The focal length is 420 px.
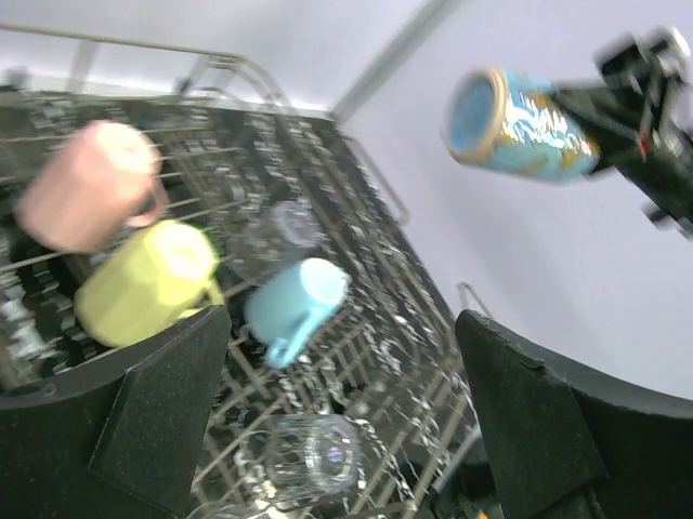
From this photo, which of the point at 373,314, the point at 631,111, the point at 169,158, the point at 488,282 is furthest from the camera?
the point at 488,282

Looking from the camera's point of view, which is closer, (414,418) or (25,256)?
(25,256)

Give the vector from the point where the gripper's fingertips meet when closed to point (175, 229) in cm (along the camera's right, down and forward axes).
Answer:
(-14.7, -4.8, 21.4)

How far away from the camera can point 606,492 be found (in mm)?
68

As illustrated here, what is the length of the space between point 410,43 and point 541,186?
0.403 metres

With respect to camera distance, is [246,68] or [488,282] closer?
[246,68]

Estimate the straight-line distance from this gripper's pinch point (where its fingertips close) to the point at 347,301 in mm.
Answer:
554

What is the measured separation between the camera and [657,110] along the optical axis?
36.0cm

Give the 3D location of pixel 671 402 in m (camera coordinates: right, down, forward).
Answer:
(0.054, 0.023, 0.069)

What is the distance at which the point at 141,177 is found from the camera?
375 millimetres

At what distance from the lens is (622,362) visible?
2.576 feet

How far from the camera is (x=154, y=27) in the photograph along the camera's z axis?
0.568 metres

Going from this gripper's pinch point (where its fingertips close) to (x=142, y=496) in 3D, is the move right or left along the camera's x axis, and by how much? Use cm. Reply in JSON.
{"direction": "left", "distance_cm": 4.1}

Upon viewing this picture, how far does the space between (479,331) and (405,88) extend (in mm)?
892

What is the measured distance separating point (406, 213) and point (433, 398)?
409 mm

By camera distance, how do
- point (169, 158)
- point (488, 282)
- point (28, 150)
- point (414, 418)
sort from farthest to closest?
point (488, 282) → point (414, 418) → point (169, 158) → point (28, 150)

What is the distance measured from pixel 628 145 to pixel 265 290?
38.3 cm

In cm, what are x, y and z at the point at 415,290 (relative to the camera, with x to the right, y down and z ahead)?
(13.5, 5.4, 85.2)

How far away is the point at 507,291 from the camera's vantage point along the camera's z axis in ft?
2.888

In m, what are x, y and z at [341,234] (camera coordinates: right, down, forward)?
(-0.012, -0.054, 0.782)

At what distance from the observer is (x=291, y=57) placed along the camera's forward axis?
0.769 meters

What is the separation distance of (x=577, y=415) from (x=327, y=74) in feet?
2.989

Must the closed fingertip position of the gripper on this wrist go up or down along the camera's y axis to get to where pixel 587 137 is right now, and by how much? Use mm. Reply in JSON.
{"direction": "up", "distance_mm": 127}

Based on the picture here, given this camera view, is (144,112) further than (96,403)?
Yes

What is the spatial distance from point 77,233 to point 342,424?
12.00 inches

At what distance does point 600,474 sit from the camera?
6.8cm

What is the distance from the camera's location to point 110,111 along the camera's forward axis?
56.4 cm
